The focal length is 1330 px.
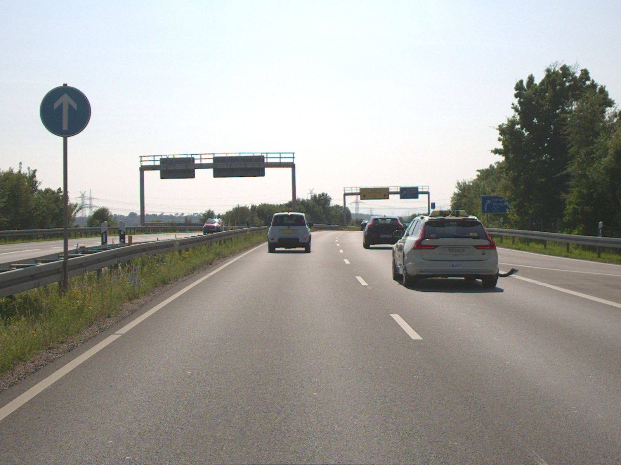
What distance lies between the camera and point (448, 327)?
17.2 m

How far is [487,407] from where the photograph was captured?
10319 mm

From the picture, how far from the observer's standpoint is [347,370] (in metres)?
12.6

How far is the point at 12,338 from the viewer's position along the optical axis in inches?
550

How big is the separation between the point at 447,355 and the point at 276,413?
4393 millimetres

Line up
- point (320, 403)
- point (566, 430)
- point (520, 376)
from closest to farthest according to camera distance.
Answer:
point (566, 430) → point (320, 403) → point (520, 376)

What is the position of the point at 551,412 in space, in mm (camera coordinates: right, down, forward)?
(1825, 1351, 10074)

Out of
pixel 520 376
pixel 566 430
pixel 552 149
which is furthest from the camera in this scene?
pixel 552 149

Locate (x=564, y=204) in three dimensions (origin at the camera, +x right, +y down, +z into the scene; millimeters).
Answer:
(13164, -1429, 69079)

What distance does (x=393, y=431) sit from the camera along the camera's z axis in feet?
30.2

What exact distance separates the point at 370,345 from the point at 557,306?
7257 mm

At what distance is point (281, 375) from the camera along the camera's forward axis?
12.1 m

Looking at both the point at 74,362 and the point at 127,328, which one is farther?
the point at 127,328

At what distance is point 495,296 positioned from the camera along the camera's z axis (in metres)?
23.7

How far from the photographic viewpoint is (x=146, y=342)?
15.0 m

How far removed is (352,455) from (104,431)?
6.09ft

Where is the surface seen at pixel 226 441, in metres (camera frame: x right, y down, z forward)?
(-0.54, 1.35, 8.65)

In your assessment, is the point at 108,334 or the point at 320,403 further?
the point at 108,334

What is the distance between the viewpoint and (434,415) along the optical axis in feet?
32.5

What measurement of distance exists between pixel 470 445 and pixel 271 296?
569 inches

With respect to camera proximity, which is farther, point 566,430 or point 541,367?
point 541,367

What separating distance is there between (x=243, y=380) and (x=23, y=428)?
2.98m

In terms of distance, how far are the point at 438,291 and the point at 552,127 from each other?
44816 mm
